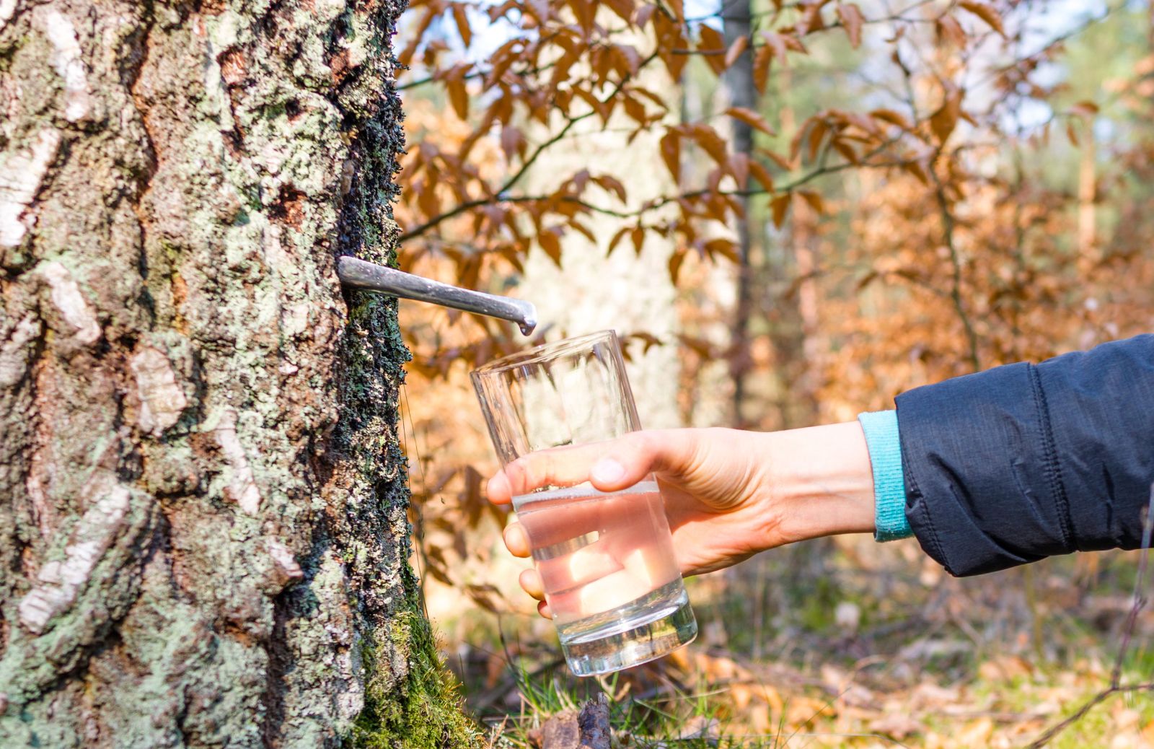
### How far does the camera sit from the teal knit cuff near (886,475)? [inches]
That's 20.8 in.

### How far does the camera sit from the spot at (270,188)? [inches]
That's 15.8 in.

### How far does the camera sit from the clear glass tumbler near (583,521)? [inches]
That's 17.8 in.

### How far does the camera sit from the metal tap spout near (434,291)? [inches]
That's 16.6 in.

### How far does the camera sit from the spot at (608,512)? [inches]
That's 17.9 in.

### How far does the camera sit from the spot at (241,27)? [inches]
That's 15.6 in.

